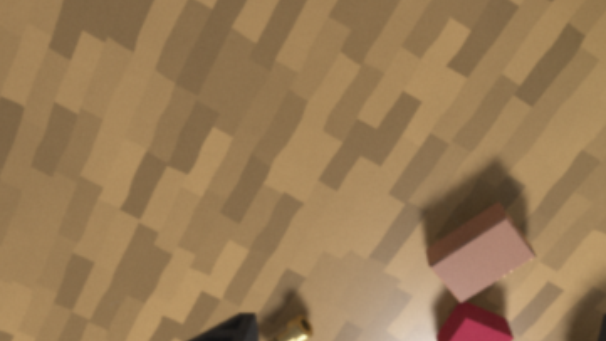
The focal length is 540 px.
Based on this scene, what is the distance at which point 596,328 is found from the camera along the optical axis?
0.813 ft

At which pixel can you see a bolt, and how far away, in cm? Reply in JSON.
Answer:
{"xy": [292, 333], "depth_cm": 25.1}

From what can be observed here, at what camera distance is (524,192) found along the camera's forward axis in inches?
8.85

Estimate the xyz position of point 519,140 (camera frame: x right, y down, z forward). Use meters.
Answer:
(0.090, -0.012, 0.216)

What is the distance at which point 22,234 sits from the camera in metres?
0.257

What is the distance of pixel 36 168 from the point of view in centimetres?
24.3

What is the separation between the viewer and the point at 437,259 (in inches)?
8.89

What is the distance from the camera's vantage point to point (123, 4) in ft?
0.697

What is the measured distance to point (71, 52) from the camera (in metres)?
0.222

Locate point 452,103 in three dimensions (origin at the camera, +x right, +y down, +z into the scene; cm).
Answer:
(6.0, -2.7, 21.3)

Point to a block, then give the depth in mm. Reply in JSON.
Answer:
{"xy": [479, 252], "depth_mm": 221}

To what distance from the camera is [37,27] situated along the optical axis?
0.720 feet
